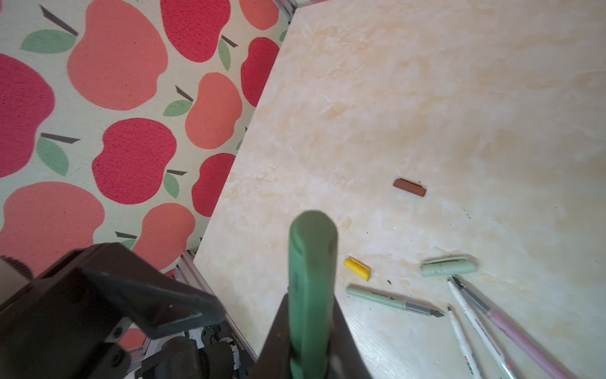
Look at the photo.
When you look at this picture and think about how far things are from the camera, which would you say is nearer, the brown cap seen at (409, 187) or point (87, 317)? Point (87, 317).
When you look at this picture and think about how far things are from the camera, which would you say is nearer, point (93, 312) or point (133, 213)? Point (93, 312).
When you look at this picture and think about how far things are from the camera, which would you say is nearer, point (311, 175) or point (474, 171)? Point (474, 171).
